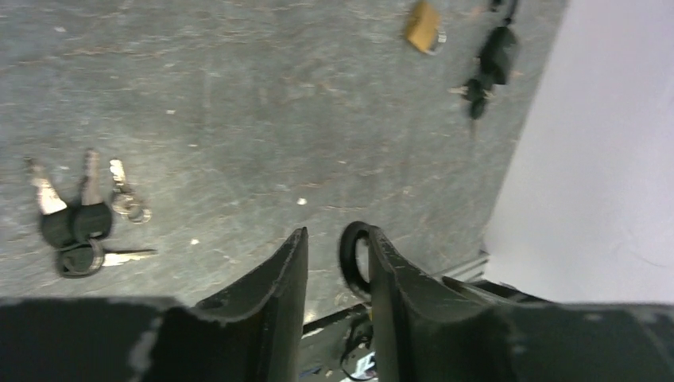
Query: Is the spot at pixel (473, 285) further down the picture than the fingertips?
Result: yes
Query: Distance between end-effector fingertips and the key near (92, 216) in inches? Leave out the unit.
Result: 6
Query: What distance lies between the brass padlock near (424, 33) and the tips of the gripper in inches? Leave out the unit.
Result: 10
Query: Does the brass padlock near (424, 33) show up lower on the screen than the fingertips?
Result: no
